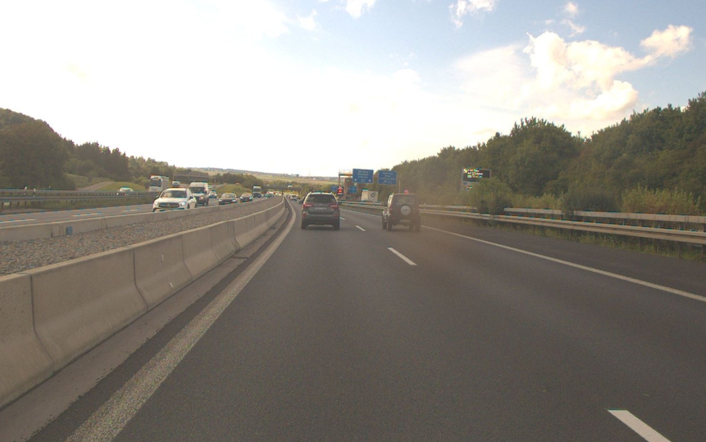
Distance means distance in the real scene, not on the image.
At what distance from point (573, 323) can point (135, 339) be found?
208 inches

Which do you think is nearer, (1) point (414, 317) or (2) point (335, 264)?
(1) point (414, 317)

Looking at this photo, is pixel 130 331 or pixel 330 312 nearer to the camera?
pixel 130 331

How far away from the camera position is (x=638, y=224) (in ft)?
83.1

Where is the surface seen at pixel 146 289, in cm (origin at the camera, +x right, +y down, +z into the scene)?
(-295, 93, 1059)

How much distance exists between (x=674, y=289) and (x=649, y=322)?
12.7 ft

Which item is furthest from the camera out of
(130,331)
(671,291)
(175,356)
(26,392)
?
(671,291)

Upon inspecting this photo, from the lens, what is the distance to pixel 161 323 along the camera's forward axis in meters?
9.20

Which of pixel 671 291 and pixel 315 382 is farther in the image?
pixel 671 291

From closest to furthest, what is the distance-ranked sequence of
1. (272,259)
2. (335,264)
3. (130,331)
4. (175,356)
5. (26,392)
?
1. (26,392)
2. (175,356)
3. (130,331)
4. (335,264)
5. (272,259)

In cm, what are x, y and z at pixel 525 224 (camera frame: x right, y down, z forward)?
(922, 17, 3965)

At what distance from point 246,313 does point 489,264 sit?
8.86 m

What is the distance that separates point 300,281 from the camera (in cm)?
1352

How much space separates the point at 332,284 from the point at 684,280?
676 centimetres

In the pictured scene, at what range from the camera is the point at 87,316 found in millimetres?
7676

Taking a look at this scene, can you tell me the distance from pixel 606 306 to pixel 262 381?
6.23 m

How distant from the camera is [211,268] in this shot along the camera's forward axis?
609 inches

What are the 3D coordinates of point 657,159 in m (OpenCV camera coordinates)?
(31.39, -6.05, 76.33)

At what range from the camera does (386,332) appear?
856 centimetres

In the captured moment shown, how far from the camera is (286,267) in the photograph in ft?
53.9

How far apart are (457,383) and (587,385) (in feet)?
3.50

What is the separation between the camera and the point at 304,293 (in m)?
11.9

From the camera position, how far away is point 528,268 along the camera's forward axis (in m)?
16.5
